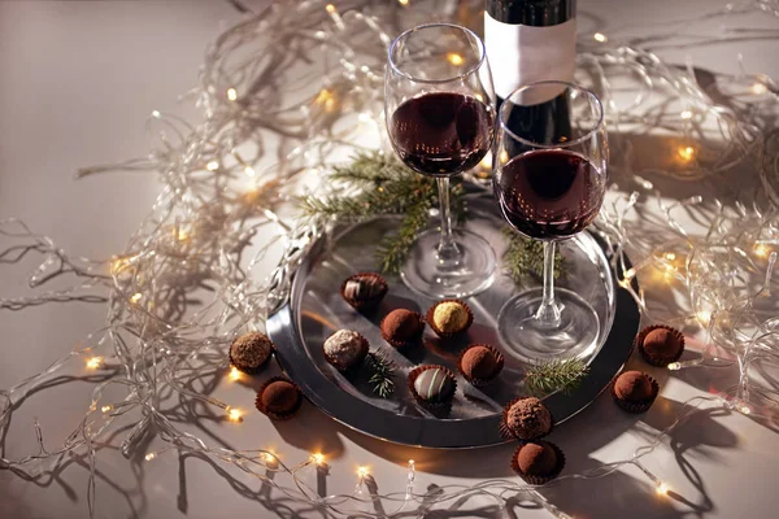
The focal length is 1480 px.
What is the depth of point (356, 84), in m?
1.296
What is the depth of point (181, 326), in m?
1.107
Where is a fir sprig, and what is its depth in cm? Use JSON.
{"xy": [386, 200], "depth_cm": 116.7}
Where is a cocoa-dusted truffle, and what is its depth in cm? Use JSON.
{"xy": [538, 462], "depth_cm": 97.6}
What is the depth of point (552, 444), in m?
0.994
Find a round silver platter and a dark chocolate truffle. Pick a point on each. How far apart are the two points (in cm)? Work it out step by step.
Round silver platter: at (468, 402), depth ≈ 103.2 cm
Dark chocolate truffle: at (364, 289), depth ≈ 109.3 cm
Difference in the image plane ≈ 10.7 cm
Depth difference = 109.3 − 103.2 = 6.1 cm
Total distance = √(difference in the image plane² + depth difference²) = √(10.7² + 6.1²) = 12.3 cm
